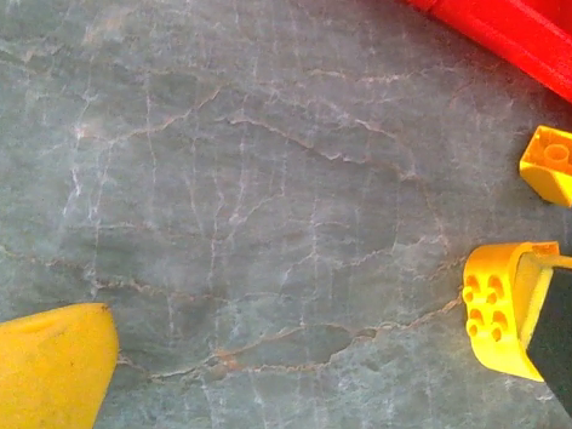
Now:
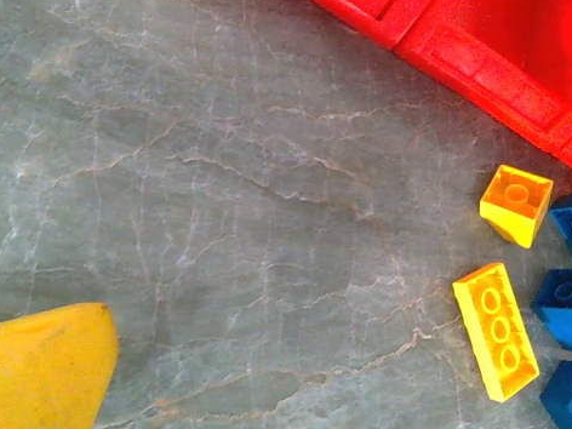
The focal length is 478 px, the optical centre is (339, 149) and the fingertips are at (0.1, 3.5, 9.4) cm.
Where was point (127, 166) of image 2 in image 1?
[179, 128]
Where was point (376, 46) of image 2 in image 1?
[412, 9]
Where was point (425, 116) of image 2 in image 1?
[462, 79]
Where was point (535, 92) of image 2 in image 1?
out of view
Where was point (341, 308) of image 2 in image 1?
[387, 266]
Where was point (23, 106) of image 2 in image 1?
[79, 71]
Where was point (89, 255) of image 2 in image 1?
[147, 212]
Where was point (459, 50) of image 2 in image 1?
[497, 8]
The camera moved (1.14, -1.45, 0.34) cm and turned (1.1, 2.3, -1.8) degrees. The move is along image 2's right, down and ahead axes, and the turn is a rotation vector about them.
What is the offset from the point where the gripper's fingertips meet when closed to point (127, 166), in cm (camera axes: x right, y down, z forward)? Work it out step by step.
In image 1: (179, 128)
Lens distortion: small
Without the rotation = (179, 128) rotated by (-1.1, -2.3, 1.8) degrees = (158, 132)
Parallax in y = 132 - 166 = -34 px
Pixels from centre = 132 - 149 = -17 px
Depth = (focal length × move down - pixels from centre × move ahead) / parallax = (478 × (-1.45) - (-17) × 0.34) / (-34) = (-693.1 - (-5.78)) / (-34) = -687.32 / (-34) = 20.2 cm
Right of the camera = (x - centre x) × depth / focal length = (127 - 339) × 20.2 / 478 = -9.0 cm
Down from the camera = (y - centre y) × depth / focal length = (166 - 149) × 20.2 / 478 = 0.7 cm
Offset = (right, down, depth) - fingertips = (-9.0, 0.7, 20.2) - (0.1, 3.5, 9.4) = (-9.1, -2.8, 10.8) cm
Is that point where the fingertips would close? no
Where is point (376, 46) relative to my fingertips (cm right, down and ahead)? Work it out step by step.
In image 1: (412, 9)
Lens distortion: small
Without the rotation = (412, 9) rotated by (-1.1, -2.3, 1.8) degrees = (396, 22)
Parallax in y = 22 - 46 = -24 px
Pixels from centre = 22 - 149 = -127 px
Depth = (focal length × move down - pixels from centre × move ahead) / parallax = (478 × (-1.45) - (-127) × 0.34) / (-24) = (-693.1 - (-43.18)) / (-24) = -649.92 / (-24) = 27.1 cm
Right of the camera = (x - centre x) × depth / focal length = (376 - 339) × 27.1 / 478 = 2.1 cm
Down from the camera = (y - centre y) × depth / focal length = (46 - 149) × 27.1 / 478 = -5.8 cm
Offset = (right, down, depth) - fingertips = (2.1, -5.8, 27.1) - (0.1, 3.5, 9.4) = (2.0, -9.3, 17.7) cm
Is that point where the fingertips would close? no
